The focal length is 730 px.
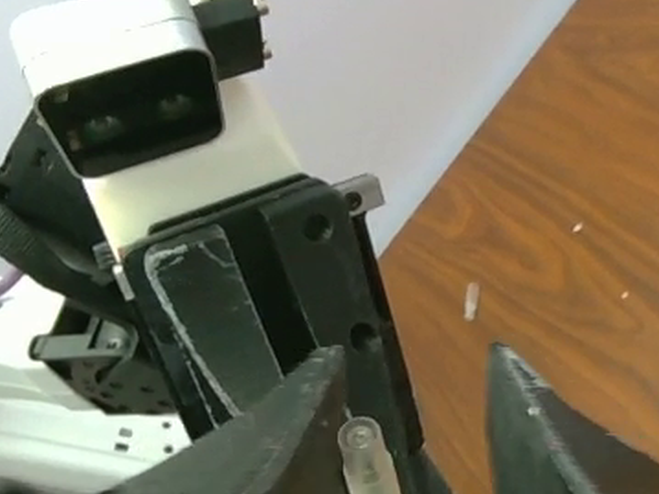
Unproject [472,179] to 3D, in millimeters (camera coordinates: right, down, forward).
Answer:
(145, -68, 719)

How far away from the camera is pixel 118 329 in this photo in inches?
12.96

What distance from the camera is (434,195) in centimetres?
75.8

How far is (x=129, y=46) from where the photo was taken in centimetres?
17.6

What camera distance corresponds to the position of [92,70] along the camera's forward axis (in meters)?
0.174

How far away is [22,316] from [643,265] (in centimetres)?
39.1

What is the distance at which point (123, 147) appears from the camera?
0.652ft

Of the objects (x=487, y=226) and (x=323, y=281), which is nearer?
(x=323, y=281)

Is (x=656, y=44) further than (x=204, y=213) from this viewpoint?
Yes

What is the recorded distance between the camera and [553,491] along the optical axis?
0.240 feet

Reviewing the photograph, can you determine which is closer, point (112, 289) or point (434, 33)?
point (112, 289)

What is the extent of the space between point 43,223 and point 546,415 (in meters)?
0.213

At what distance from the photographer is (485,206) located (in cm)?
67.8

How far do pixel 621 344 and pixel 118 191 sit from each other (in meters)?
0.379

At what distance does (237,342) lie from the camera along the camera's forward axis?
0.631 feet

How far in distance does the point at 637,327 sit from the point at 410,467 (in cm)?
34.1

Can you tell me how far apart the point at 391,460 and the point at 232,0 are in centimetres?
12.2

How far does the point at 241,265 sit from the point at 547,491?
0.137 meters

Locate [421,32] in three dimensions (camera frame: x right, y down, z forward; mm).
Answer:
(94, -217, 734)

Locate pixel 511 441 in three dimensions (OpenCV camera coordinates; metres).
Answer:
(0.027, 0.029, 0.103)

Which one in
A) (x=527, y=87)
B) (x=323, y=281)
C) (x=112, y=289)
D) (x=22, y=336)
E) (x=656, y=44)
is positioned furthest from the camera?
(x=527, y=87)

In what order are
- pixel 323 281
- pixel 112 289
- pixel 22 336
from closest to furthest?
1. pixel 323 281
2. pixel 112 289
3. pixel 22 336

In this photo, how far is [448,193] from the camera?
740 mm
